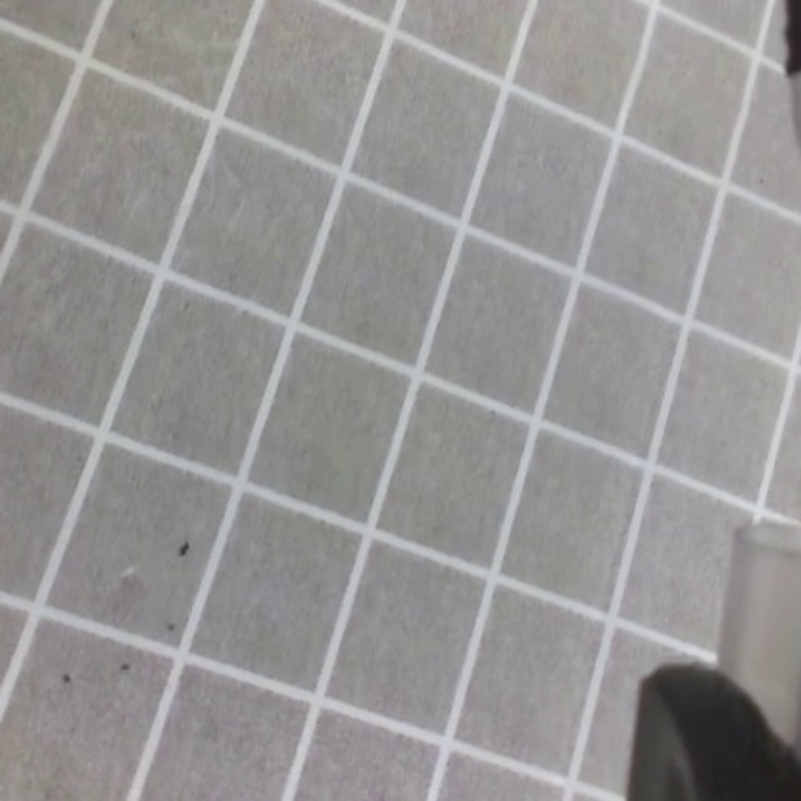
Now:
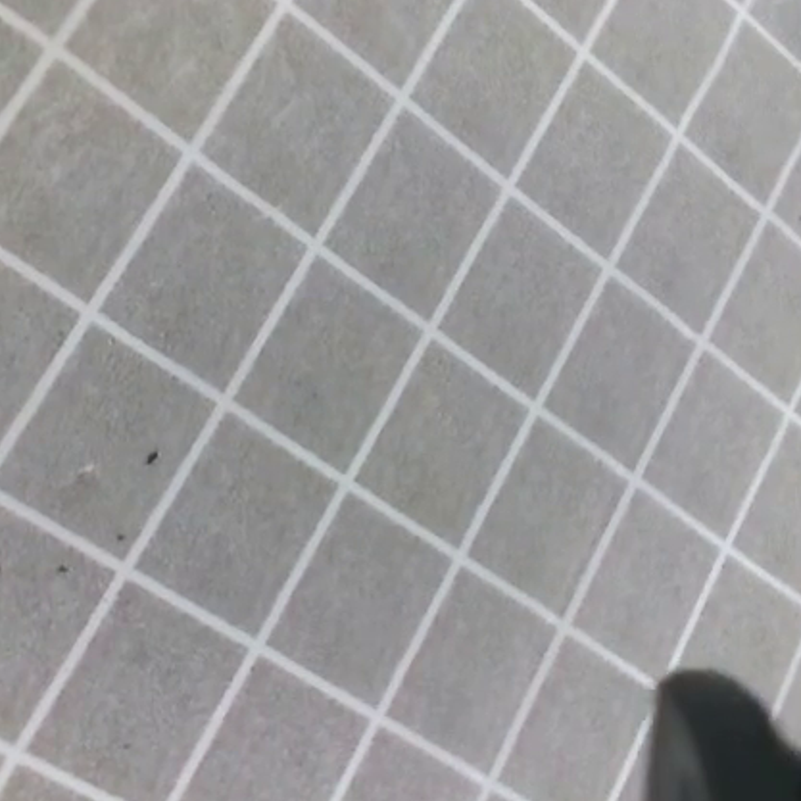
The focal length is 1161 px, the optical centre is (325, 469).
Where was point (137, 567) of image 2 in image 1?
[192, 651]
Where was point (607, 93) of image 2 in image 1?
[539, 116]
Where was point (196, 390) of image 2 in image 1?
[212, 480]
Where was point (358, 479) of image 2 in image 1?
[379, 526]
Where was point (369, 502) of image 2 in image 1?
[395, 544]
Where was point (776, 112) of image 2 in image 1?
[712, 89]
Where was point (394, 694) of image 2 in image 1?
[458, 717]
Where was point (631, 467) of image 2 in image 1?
[643, 455]
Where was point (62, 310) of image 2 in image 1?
[77, 438]
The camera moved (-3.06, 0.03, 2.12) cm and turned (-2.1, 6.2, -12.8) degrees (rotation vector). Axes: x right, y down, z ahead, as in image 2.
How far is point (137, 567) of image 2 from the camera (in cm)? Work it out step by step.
In image 1: (192, 651)
Lens distortion: small
With the camera's turn undone = (192, 651) rotated by (2.1, -6.2, 12.8) degrees = (31, 563)
Shift in x = 31 − 137 = -106 px
Pixels from centre = 31 − 325 = -294 px
Depth = (focal length × move right − pixels from centre × move ahead) ÷ shift = (1161 × (-3.06) − (-294) × 2.12) ÷ (-106) = (-3552.66 − (-623.28)) ÷ (-106) = -2929.38 ÷ (-106) = 27.6 cm
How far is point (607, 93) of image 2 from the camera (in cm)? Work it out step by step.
In image 1: (539, 116)
Lens distortion: small
With the camera's turn undone = (539, 116) rotated by (2.1, -6.2, 12.8) degrees = (490, 118)
Shift in x = 490 − 607 = -117 px
Pixels from centre = 490 − 325 = 165 px
Depth = (focal length × move right − pixels from centre × move ahead) ÷ shift = (1161 × (-3.06) − 165 × 2.12) ÷ (-117) = (-3552.66 − 349.8) ÷ (-117) = -3902.46 ÷ (-117) = 33.4 cm
